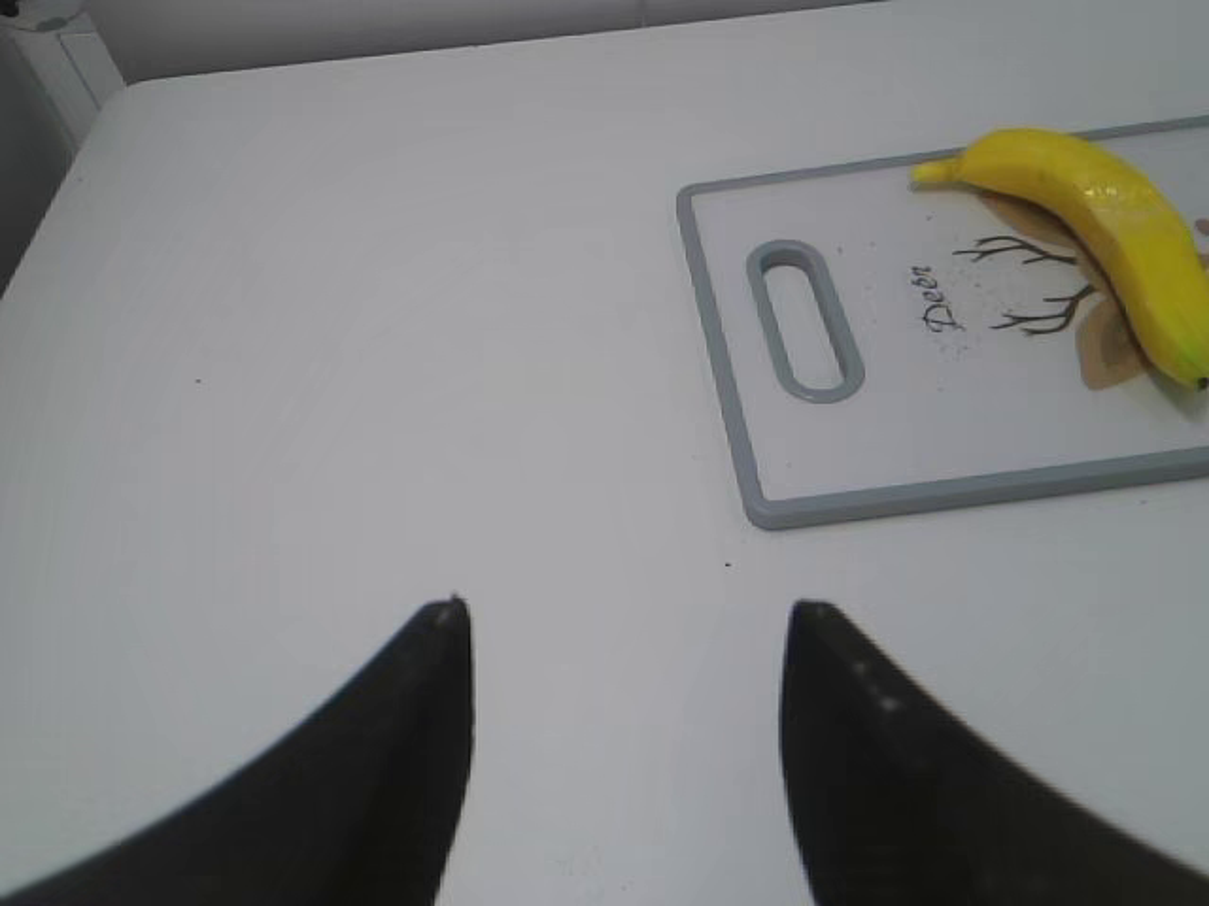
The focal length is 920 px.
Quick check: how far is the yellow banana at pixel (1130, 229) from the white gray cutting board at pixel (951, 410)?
12 centimetres
